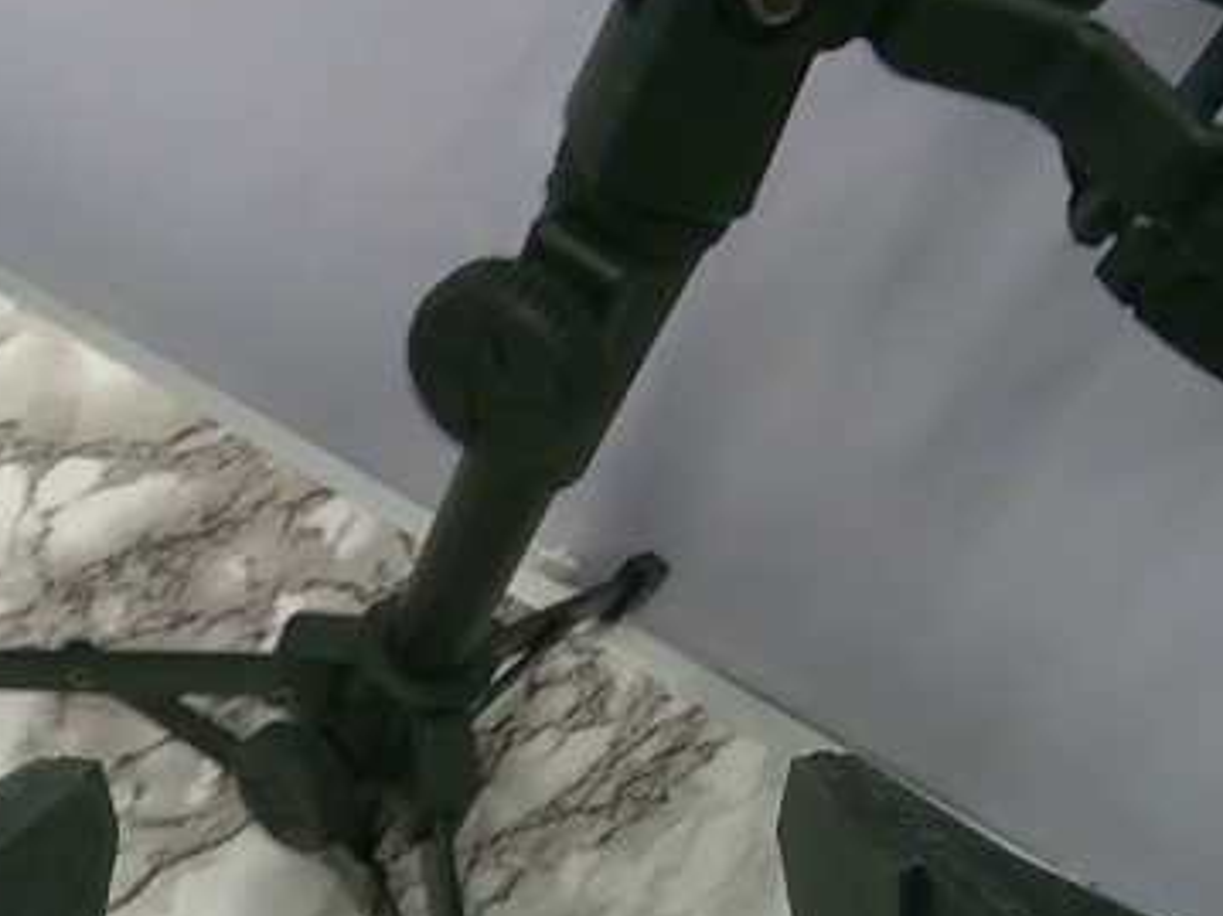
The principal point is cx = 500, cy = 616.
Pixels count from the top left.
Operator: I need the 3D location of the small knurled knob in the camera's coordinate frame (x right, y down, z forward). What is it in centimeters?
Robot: [0.0, -2.8, 13.8]
